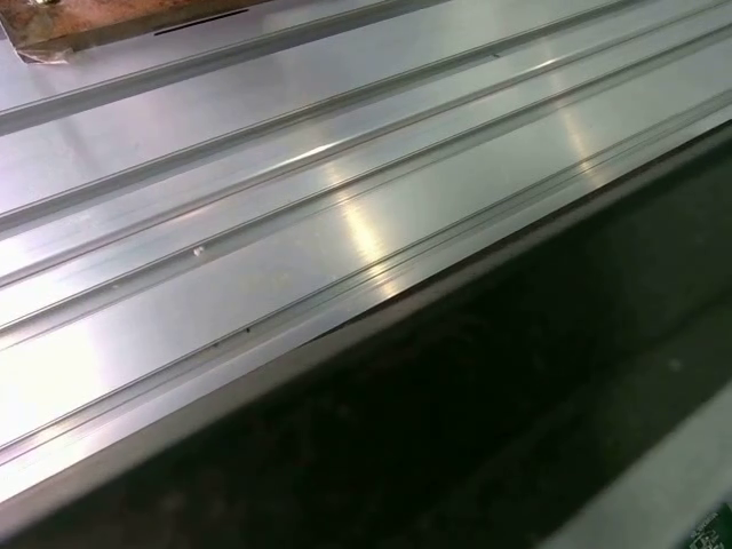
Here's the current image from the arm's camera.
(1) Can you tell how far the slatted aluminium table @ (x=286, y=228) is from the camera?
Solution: The distance between the lens and the slatted aluminium table @ (x=286, y=228) is 20.6 cm.
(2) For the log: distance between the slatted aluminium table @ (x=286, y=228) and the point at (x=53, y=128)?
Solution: In the real scene, the slatted aluminium table @ (x=286, y=228) and the point at (x=53, y=128) are separated by 10.3 cm, point to point.
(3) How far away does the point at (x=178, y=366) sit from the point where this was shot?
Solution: Relative to the camera, the point at (x=178, y=366) sits at a depth of 18.5 cm.
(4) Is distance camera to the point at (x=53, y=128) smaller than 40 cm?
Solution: Yes
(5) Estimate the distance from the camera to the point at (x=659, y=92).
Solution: The point at (x=659, y=92) is at a depth of 27.0 cm.
